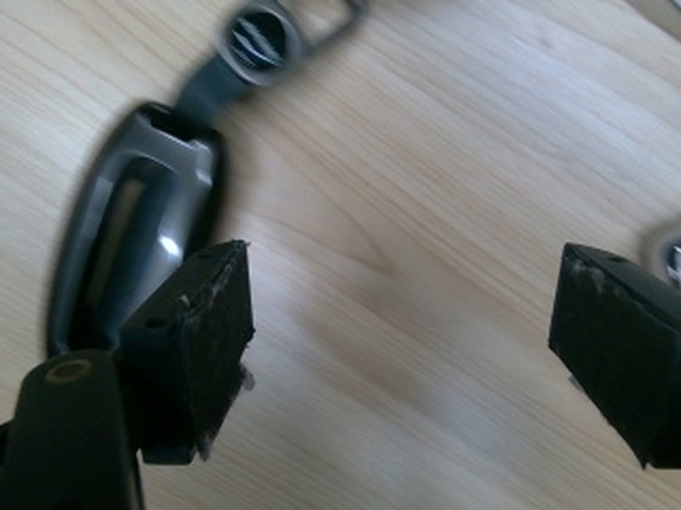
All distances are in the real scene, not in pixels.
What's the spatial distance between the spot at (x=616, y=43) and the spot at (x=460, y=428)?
12.7 cm.
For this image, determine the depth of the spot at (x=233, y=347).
9.0 cm.
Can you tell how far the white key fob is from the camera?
No white key fob in view, so I can't say.
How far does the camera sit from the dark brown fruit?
I can't tell, because I don't see any dark brown fruit.
